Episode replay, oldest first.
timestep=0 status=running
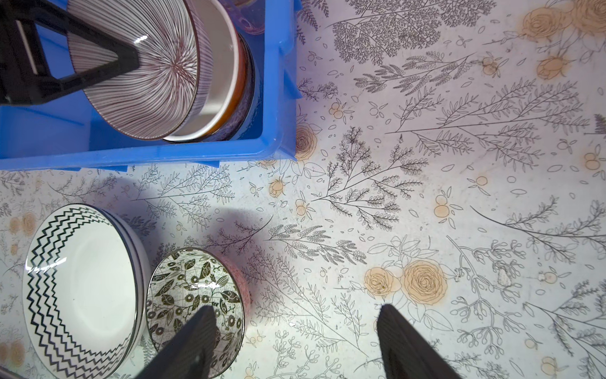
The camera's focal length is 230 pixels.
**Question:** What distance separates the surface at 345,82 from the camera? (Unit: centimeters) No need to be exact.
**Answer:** ~26 cm

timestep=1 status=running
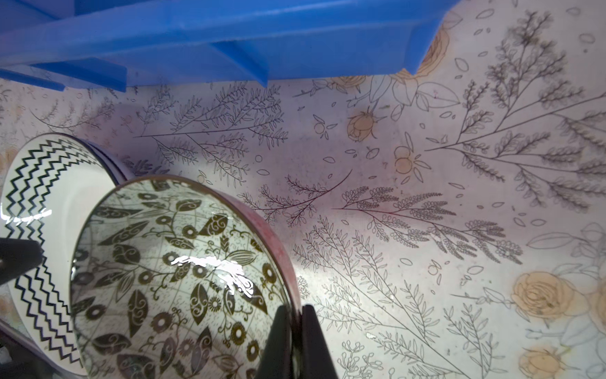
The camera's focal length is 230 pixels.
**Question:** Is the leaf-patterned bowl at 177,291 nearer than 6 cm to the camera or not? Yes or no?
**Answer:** No

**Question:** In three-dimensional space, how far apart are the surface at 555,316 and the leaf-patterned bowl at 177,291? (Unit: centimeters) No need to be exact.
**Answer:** ~23 cm

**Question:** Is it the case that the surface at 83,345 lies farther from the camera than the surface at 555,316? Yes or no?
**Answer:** No

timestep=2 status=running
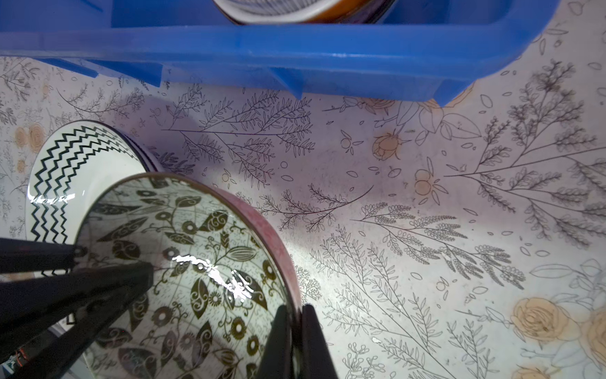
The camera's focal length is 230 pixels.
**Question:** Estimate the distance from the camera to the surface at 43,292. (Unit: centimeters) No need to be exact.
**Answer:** ~8 cm

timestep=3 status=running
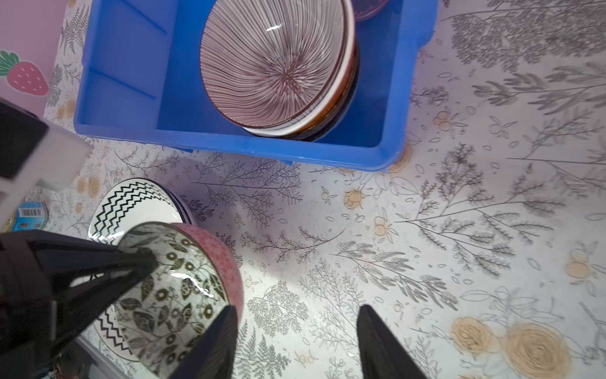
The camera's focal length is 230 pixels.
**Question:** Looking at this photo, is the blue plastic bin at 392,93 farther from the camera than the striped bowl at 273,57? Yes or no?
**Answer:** No

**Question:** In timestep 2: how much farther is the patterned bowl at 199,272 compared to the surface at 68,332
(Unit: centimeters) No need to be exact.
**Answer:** ~4 cm

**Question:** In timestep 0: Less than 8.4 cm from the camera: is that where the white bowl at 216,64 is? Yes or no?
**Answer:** No

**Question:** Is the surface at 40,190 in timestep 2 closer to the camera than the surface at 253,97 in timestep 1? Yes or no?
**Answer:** No

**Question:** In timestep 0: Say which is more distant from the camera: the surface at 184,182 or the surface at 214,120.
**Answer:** The surface at 184,182

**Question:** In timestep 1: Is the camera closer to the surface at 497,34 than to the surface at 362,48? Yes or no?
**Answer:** No

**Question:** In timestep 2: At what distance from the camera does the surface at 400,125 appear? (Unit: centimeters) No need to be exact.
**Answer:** ~17 cm

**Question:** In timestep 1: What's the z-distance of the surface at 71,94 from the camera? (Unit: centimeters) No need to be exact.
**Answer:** ~26 cm

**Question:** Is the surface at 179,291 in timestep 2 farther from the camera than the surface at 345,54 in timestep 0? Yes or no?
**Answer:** No

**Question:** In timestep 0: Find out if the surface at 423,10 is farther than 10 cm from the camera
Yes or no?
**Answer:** Yes

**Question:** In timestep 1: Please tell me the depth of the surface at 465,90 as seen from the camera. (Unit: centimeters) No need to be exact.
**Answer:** ~15 cm

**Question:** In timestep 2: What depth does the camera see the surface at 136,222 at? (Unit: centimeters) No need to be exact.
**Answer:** ~12 cm

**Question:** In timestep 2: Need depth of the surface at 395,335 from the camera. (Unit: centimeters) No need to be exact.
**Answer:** ~18 cm

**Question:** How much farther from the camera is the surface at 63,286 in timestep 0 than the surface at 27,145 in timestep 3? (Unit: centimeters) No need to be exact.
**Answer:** 22 cm

